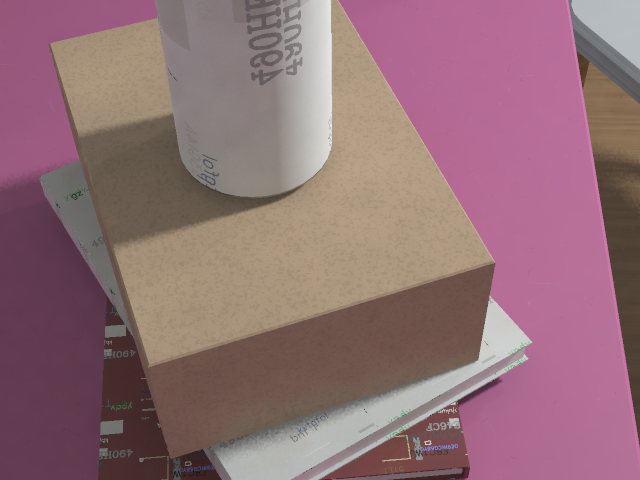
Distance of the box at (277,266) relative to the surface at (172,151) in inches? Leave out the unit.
3.2
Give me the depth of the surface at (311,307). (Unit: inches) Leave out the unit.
16.3
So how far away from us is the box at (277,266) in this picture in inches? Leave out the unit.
16.9
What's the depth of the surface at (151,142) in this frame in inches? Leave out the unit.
18.7
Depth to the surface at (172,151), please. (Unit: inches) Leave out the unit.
18.5
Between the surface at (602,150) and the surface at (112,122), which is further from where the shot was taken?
surface at (602,150)
